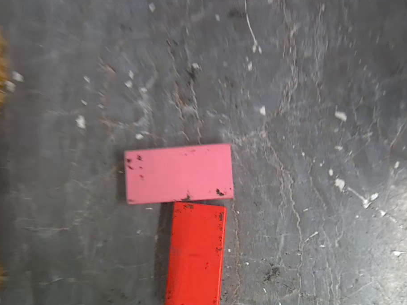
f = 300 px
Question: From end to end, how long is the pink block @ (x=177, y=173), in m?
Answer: approximately 0.059 m

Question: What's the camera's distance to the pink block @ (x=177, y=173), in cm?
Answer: approximately 16.5 cm

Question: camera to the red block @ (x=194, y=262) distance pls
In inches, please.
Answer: approximately 6.4 in

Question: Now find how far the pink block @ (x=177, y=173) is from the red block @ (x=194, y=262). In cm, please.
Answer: approximately 4.6 cm

